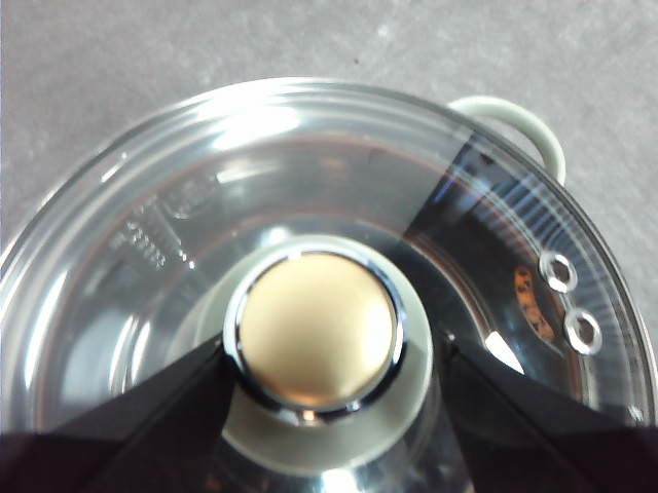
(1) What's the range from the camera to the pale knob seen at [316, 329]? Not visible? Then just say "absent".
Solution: 11.5 centimeters
